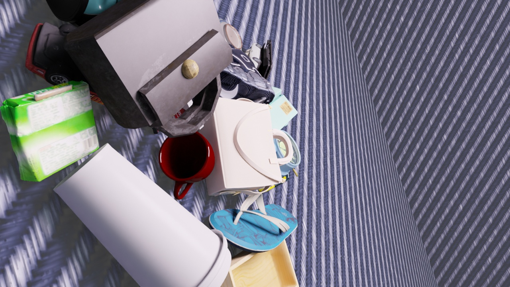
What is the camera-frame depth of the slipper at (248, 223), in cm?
74.1
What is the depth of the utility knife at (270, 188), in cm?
92.2
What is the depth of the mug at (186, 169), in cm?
62.4
